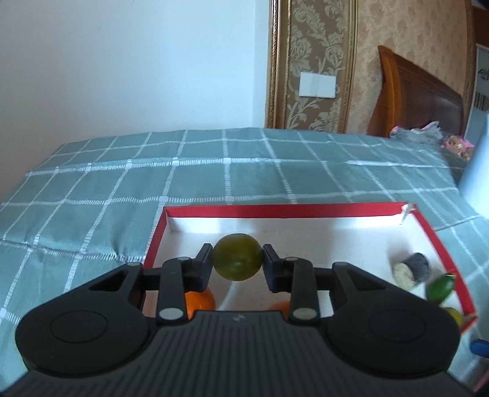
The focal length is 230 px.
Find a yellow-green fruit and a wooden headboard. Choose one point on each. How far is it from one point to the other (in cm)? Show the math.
Yellow-green fruit: at (237, 254), depth ≈ 12.8 cm
Wooden headboard: at (413, 98), depth ≈ 90.6 cm
Offset across the image ≈ 112.8 cm
Depth offset = 90.6 - 12.8 = 77.8 cm
Straight-line distance = √(offset across the image² + depth offset²) = √(112.8² + 77.8²) = 137.0 cm
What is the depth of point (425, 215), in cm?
28.4
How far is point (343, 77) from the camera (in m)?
0.767
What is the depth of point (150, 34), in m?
0.551
